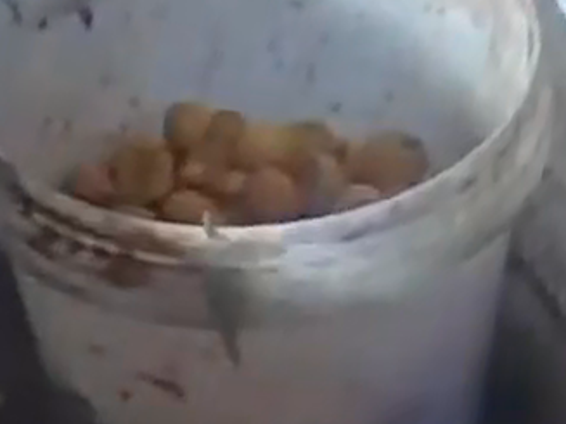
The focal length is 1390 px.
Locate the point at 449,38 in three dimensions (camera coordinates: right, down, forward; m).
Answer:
(0.104, -0.109, 0.871)

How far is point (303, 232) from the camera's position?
0.649m

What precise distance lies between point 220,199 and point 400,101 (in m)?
0.136

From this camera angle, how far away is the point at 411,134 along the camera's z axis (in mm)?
922

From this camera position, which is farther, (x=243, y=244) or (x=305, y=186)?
(x=305, y=186)

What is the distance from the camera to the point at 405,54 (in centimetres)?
90.7

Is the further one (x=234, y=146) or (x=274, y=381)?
(x=234, y=146)

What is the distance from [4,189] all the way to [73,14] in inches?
8.28

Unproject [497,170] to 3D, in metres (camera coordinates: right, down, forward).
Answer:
(0.109, -0.021, 0.704)

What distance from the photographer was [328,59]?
3.062ft

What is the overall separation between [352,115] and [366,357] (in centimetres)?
25.3

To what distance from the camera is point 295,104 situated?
954 mm

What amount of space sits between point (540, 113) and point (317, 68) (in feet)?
0.796

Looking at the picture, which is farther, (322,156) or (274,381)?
(322,156)

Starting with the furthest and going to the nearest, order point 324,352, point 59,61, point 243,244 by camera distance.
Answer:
1. point 59,61
2. point 324,352
3. point 243,244

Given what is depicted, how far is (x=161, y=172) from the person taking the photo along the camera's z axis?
917mm

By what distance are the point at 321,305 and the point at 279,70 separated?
0.298 metres

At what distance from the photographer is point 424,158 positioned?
2.956 feet

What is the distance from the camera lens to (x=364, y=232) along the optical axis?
0.658 metres

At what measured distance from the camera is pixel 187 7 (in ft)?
2.949

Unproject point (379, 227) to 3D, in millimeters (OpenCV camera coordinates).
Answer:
(46, 7, 659)

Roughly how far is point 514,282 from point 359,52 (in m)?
0.188

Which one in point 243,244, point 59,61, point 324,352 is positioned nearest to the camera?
point 243,244
